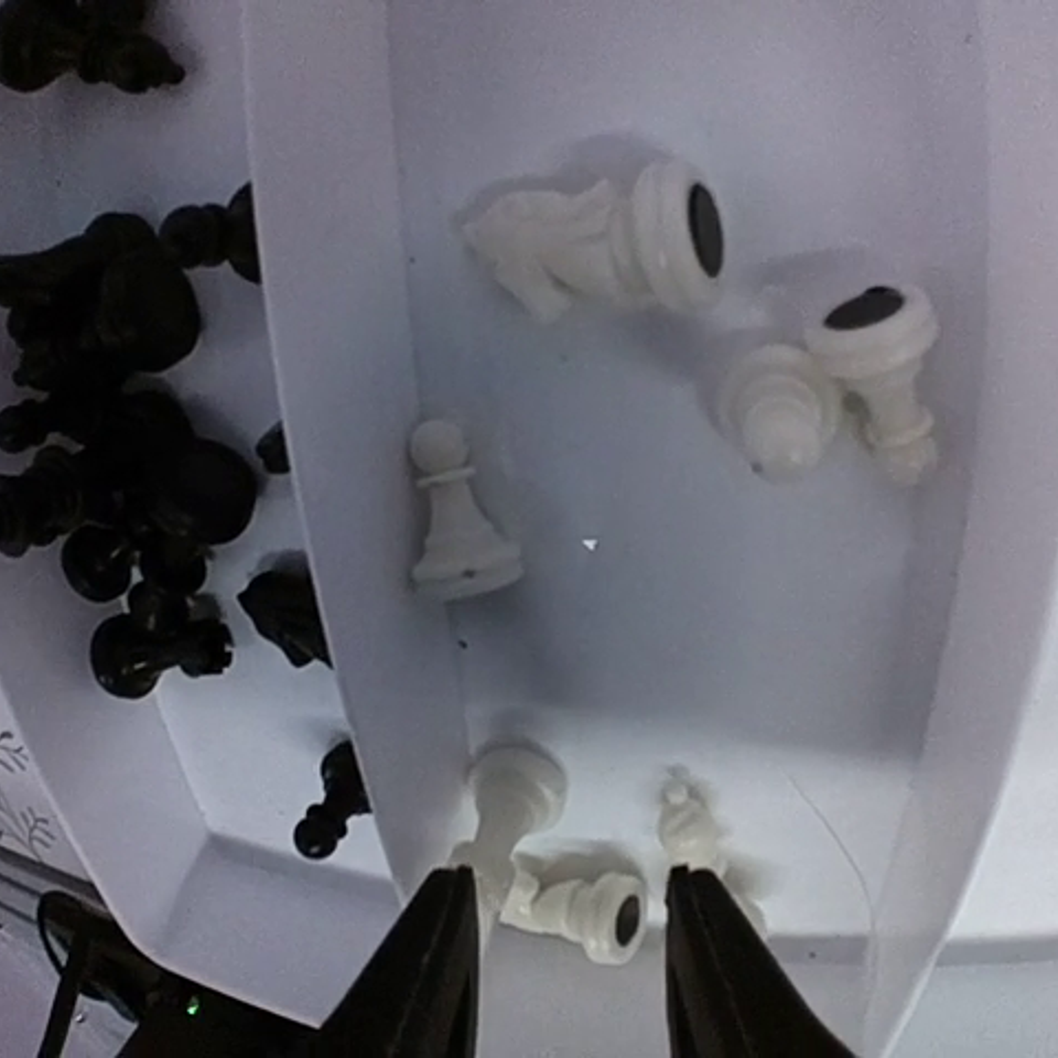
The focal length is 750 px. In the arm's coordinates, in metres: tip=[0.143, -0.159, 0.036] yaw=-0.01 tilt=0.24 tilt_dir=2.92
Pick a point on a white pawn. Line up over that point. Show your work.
White pawn: pixel (470, 560)
Going straight down, the gripper lands at: (618, 754)
Error right in the picture: about -0.021 m
Error up in the picture: about 0.038 m
Picture right, in the arm's axes = (cos(yaw), sin(yaw)) = (cos(-0.01), sin(-0.01)) = (1.000, -0.010)
Picture up, in the arm's axes = (-sin(yaw), cos(yaw)) = (0.010, 1.000)
Move = error right * picture right + error up * picture up = -0.021 * (1.000, -0.010) + 0.038 * (0.010, 1.000) = (-0.021, 0.038) m
New position = tip + move = (0.143, -0.159) + (-0.021, 0.038) = (0.122, -0.121) m
Distance to move = sqrt((-0.021)^2 + 0.038^2) = 0.043 m
Already lined up (within 0.02 m)? 0.043 >= 0.02, so no
